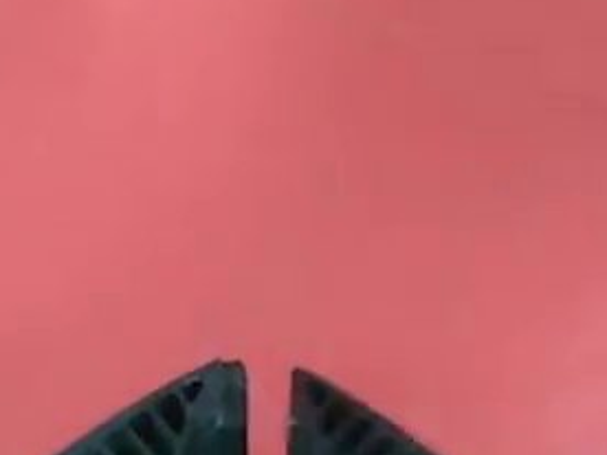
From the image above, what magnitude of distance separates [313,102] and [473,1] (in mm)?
50

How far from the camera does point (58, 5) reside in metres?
0.229

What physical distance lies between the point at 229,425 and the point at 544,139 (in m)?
0.160

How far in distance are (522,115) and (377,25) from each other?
45mm

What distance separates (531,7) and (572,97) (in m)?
0.026

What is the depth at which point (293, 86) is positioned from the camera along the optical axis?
0.787 ft

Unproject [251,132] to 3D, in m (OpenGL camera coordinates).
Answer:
(-0.012, 0.023, -0.238)

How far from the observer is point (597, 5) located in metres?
0.258

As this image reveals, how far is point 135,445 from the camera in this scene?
11.3 centimetres

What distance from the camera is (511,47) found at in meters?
0.253

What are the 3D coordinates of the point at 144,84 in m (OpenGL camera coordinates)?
(-0.037, 0.033, -0.232)

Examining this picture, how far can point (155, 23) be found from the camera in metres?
0.233

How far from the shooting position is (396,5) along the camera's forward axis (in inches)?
9.66

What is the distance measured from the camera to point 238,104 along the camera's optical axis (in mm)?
237

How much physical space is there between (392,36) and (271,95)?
0.034 metres

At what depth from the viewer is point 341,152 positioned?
0.243 m

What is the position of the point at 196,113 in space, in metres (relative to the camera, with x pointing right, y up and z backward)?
(-0.025, 0.027, -0.235)
